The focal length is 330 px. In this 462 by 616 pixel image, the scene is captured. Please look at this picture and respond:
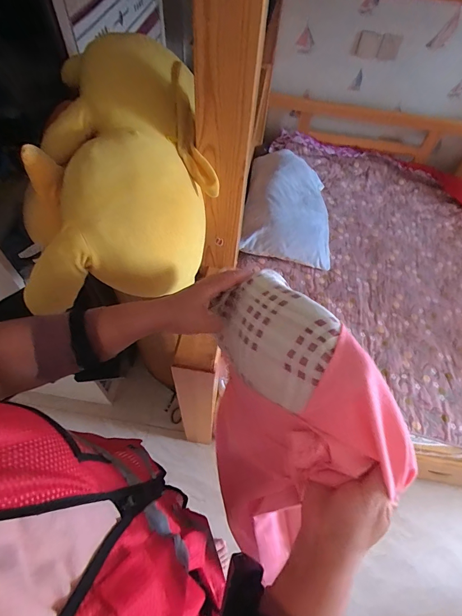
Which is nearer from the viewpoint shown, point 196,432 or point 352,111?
point 196,432

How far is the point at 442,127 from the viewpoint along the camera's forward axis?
1.638 m

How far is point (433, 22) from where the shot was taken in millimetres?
1349

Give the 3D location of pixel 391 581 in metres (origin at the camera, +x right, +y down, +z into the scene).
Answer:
(0.545, 0.927, 1.131)

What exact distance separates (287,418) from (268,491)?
0.106m

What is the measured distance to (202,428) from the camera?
1.353 metres

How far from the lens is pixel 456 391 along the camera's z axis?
43.88 inches

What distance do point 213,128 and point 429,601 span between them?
1.531 metres

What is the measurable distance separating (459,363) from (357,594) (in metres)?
0.860

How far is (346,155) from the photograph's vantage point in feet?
5.616

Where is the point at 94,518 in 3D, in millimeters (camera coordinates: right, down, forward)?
(-112, 171, 272)

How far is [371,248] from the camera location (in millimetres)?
1438

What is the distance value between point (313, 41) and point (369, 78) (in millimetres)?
322

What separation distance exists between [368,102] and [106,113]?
4.906 ft

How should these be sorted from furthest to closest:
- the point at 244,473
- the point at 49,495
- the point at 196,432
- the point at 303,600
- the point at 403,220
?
the point at 403,220 → the point at 196,432 → the point at 244,473 → the point at 303,600 → the point at 49,495

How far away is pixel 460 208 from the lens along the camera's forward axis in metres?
1.563

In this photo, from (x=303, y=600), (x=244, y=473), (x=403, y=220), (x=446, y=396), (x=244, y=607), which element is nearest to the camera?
(x=303, y=600)

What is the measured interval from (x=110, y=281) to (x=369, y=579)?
4.353ft

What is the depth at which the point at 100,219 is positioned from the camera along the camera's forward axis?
19.71 inches

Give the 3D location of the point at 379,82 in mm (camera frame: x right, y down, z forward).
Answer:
(682, -1037, 1533)

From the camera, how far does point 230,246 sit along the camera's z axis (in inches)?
31.82

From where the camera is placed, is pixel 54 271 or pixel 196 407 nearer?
pixel 54 271

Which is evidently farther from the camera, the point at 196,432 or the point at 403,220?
the point at 403,220
